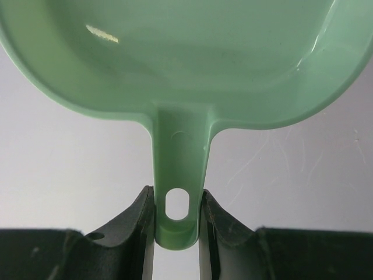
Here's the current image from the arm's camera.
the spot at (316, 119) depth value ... 38.6 cm
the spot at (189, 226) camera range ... 11.5 cm
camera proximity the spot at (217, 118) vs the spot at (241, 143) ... the spot at (217, 118)
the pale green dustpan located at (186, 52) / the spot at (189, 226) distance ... 8.2 cm
